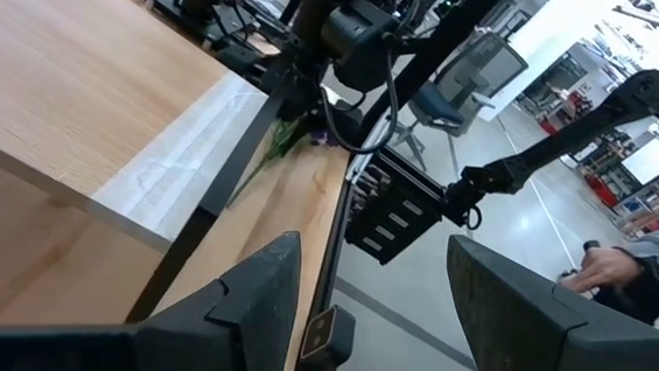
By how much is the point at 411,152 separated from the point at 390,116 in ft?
8.56

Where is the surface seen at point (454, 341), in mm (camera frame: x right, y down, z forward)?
(657, 819, 1946)

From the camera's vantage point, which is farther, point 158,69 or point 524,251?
point 524,251

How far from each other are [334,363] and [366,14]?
13.75 inches

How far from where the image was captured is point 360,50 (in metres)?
0.40

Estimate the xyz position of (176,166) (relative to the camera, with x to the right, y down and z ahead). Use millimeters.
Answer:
(-91, -11, 229)

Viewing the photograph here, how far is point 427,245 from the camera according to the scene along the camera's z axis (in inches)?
96.15

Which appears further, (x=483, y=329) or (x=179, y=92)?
(x=179, y=92)

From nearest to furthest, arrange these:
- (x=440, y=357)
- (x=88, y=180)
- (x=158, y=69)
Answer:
(x=88, y=180)
(x=158, y=69)
(x=440, y=357)

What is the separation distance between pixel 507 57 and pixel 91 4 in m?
3.15

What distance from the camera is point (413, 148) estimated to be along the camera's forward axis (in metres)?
3.25

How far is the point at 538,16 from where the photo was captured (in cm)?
443.3

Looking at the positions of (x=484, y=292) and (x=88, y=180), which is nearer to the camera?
(x=484, y=292)

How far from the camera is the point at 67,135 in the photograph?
20.1 cm

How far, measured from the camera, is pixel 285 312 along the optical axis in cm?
8.8

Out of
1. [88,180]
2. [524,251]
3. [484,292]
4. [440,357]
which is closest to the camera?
[484,292]

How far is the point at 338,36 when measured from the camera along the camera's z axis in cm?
40.3

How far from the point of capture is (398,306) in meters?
1.88

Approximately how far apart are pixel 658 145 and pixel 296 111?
18.799 ft

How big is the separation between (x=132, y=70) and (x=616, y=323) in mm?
296

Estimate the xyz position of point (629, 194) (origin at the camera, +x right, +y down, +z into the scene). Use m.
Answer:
(3.790, 0.111, 4.567)

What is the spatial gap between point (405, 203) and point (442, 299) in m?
1.58

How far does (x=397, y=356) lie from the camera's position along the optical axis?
165.7cm
